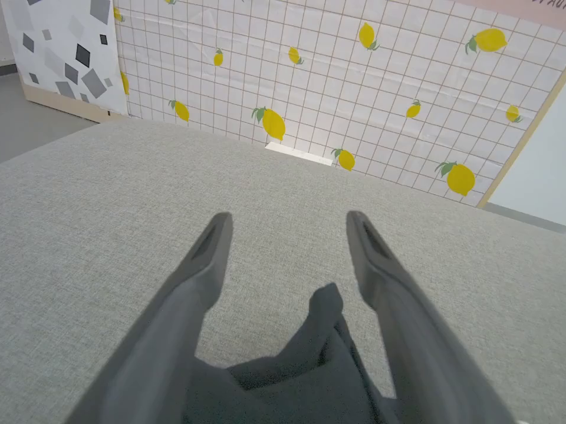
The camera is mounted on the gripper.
For the lemon-printed panel at pixel (325, 77) and the spot at (452, 272), how much farther from the camera is the first? A rough figure will do. Tell me briefly.
Answer:
Approximately 51 centimetres.
Is the camera more than 20 centimetres away from the spot at (234, 150)?
Answer:
yes
How much distance separates the camera from the spot at (546, 98)? A rough figure will do. Tell me briefly.
Answer:
67 centimetres, roughly.
Which is the more faraway one, the spot at (302, 268) or the spot at (66, 184)? Answer in a sentence.
Answer:
The spot at (66, 184) is more distant.
